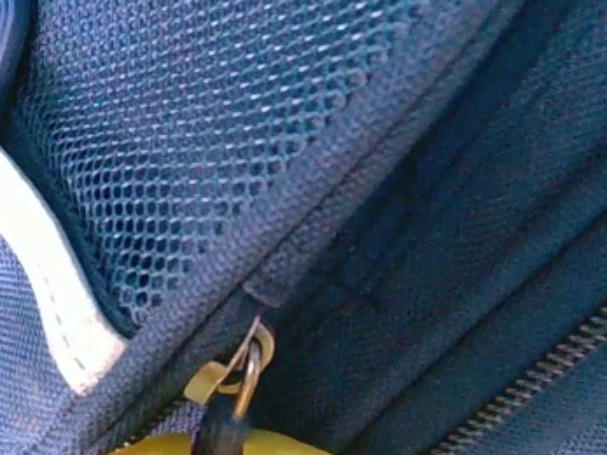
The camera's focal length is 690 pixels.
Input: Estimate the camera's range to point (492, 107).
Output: 8.6 centimetres
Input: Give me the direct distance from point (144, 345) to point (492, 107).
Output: 5.1 centimetres
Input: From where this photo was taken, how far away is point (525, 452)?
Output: 10.3 centimetres
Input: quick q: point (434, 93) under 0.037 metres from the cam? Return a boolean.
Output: false
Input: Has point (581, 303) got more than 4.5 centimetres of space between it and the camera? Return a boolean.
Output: true
